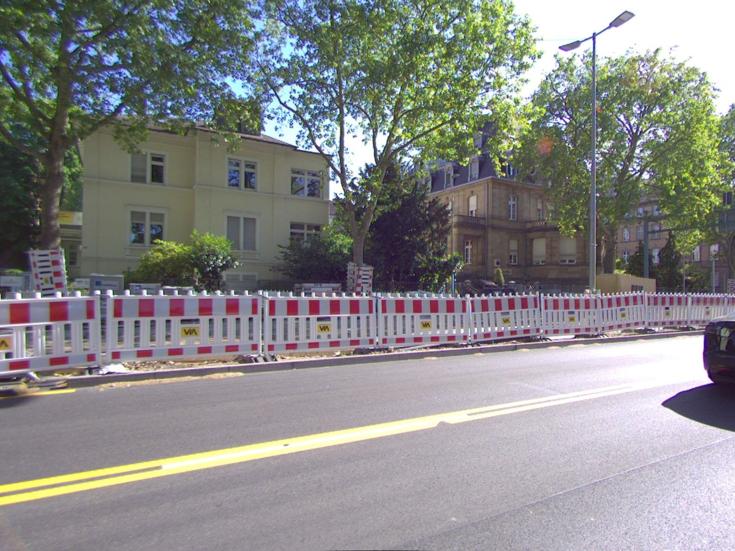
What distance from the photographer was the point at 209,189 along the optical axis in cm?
2753

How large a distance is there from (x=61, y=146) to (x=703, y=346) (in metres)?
20.7

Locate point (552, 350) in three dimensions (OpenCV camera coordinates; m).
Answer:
(3.84, 1.50, 9.26)

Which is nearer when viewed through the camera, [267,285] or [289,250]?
[267,285]

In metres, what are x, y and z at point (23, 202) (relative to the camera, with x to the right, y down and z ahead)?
(-43.13, -8.78, 58.24)

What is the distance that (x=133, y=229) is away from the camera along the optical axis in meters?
32.6

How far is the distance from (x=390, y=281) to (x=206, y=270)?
11.0 m

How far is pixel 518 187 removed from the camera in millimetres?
42727

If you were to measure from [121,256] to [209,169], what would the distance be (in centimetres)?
700

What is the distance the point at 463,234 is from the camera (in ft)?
142

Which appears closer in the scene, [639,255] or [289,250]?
[289,250]

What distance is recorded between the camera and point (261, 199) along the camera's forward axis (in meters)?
29.1

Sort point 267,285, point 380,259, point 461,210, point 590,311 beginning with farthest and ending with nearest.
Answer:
point 461,210, point 380,259, point 267,285, point 590,311

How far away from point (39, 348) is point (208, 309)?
25.6ft

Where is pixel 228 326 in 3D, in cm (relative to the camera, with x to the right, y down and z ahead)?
(-564, 202, 1862)

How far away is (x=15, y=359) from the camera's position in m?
5.91

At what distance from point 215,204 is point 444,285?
50.9 ft

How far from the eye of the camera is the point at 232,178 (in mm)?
35009

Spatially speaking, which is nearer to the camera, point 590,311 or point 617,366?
point 617,366

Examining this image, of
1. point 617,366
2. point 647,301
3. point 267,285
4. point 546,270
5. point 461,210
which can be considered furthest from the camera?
point 461,210

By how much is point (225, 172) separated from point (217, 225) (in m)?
3.22

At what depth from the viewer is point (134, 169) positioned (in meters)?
27.1

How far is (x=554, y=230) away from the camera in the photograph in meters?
40.5
